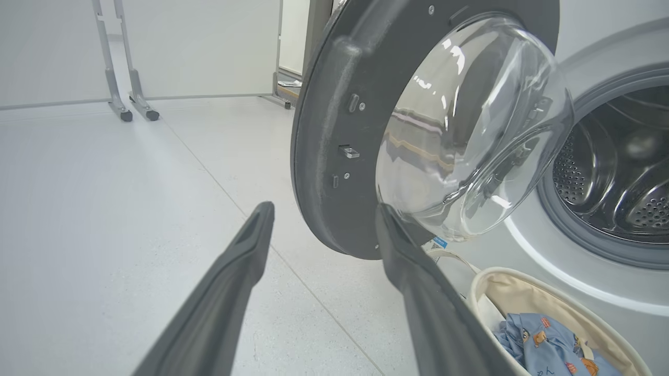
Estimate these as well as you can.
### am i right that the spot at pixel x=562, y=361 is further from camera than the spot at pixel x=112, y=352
No

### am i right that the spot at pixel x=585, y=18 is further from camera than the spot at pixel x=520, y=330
No

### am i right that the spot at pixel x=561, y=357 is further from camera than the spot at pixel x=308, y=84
Yes

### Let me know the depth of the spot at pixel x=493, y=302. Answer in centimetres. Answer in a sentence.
Measured from the camera, the spot at pixel x=493, y=302 is 57.2 cm away.

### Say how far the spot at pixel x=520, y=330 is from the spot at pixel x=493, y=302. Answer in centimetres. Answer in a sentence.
The estimated distance from the spot at pixel x=493, y=302 to the spot at pixel x=520, y=330 is 9.3 cm.

